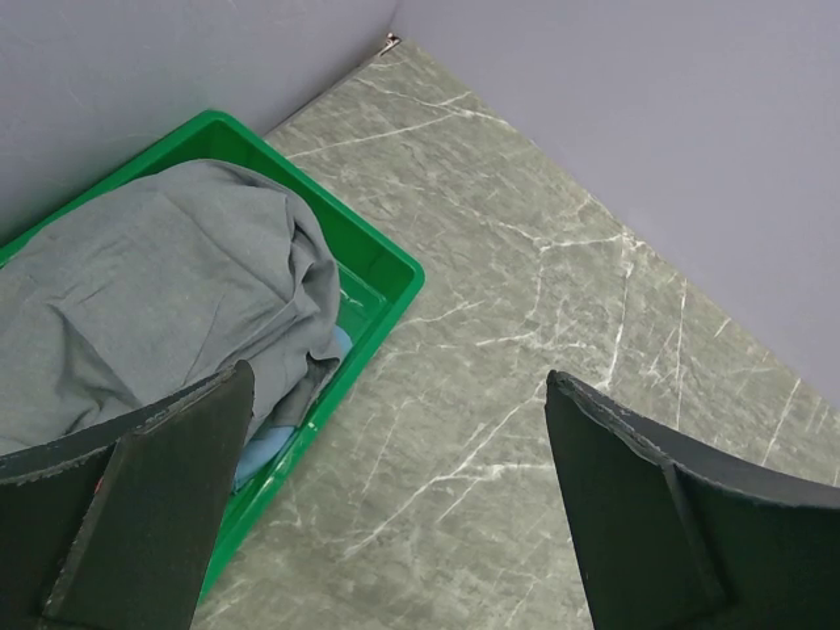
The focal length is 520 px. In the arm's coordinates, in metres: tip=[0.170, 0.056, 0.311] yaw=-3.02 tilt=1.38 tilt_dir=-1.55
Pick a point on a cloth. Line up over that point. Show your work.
Cloth: pixel (193, 269)
Spot straight below the gripper: (254, 491)
Error right in the picture ~ -0.067 m
Error up in the picture ~ 0.125 m
Picture right, in the arm's axes = (cos(yaw), sin(yaw)) = (cos(-3.02), sin(-3.02)) = (-0.993, -0.121)
Picture up, in the arm's axes = (-sin(yaw), cos(yaw)) = (0.121, -0.993)
Move = error right * picture right + error up * picture up = -0.067 * (-0.993, -0.121) + 0.125 * (0.121, -0.993) = (0.082, -0.116) m
Target = tip + move = (0.170, 0.056) + (0.082, -0.116) = (0.252, -0.060) m
Distance to move = sqrt(0.082**2 + (-0.116)**2) = 0.142 m
Lined up before moving (within 0.02 m)? 0.142 >= 0.02, so no
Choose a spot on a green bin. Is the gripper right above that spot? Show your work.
Green bin: pixel (383, 278)
Spot straight below the gripper: (254, 491)
Error right in the picture ~ 0.096 m
Error up in the picture ~ 0.209 m
Picture right, in the arm's axes = (cos(yaw), sin(yaw)) = (cos(-3.02), sin(-3.02)) = (-0.993, -0.121)
Picture up, in the arm's axes = (-sin(yaw), cos(yaw)) = (0.121, -0.993)
Move = error right * picture right + error up * picture up = 0.096 * (-0.993, -0.121) + 0.209 * (0.121, -0.993) = (-0.070, -0.219) m
Target = tip + move = (0.170, 0.056) + (-0.070, -0.219) = (0.100, -0.163) m
Distance to move = sqrt((-0.070)**2 + (-0.219)**2) = 0.230 m
Lined up (within 0.02 m)? 0.230 >= 0.02, so no
